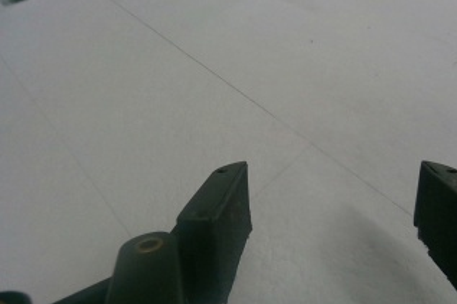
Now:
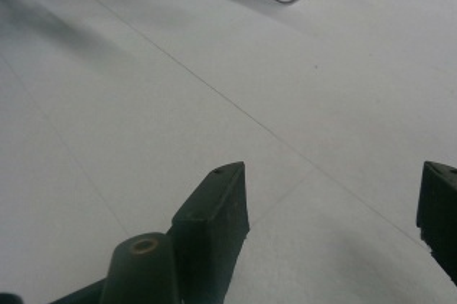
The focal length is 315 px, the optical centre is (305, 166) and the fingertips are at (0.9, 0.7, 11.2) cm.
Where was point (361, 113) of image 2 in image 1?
[358, 87]
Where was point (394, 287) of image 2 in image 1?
[393, 266]
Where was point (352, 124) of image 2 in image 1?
[349, 99]
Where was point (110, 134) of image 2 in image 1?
[99, 115]
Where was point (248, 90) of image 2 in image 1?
[241, 66]
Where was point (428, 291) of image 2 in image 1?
[429, 269]
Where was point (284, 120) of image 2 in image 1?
[278, 96]
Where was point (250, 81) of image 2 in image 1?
[242, 57]
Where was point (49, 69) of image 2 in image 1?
[35, 51]
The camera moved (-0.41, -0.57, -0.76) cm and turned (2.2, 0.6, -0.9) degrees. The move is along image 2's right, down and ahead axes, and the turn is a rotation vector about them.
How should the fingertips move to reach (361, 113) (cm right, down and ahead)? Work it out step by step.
Match in image 1: (358, 87)
Lens distortion: small
With the camera's turn undone = (358, 87) rotated by (-2.2, -0.6, 0.9) degrees = (355, 101)
Parallax in y = 101 - 113 = -12 px
Pixels from centre = 101 - 166 = -65 px
Depth = (focal length * move down - pixels from centre * move ahead) / parallax = (315 * (-0.57) - (-65) * (-0.76)) / (-12) = (-179.55 - 49.4) / (-12) = -228.95 / (-12) = 19.1 cm
Right of the camera = (x - centre x) * depth / focal length = (361 - 305) * 19.1 / 315 = 3.4 cm
Down from the camera = (y - centre y) * depth / focal length = (113 - 166) * 19.1 / 315 = -3.2 cm
Offset = (right, down, depth) - fingertips = (3.4, -3.2, 19.1) - (0.9, 0.7, 11.2) = (2.5, -3.9, 7.9) cm
Between the fingers? no
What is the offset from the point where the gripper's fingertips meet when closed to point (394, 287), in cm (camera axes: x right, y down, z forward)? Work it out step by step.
Match in image 1: (393, 266)
Lens distortion: small
With the camera's turn undone = (393, 266) rotated by (-2.2, -0.6, 0.9) degrees = (389, 281)
Parallax in y = 281 - 287 = -6 px, too small to triangulate
Depth ≈ 13.3 cm
Right of the camera = (x - centre x) * depth / focal length = (394 - 305) * 13.3 / 315 = 3.8 cm
Down from the camera = (y - centre y) * depth / focal length = (287 - 166) * 13.3 / 315 = 5.1 cm
Offset = (right, down, depth) - fingertips = (3.8, 5.1, 13.3) - (0.9, 0.7, 11.2) = (2.9, 4.4, 2.1) cm
Between the fingers? no
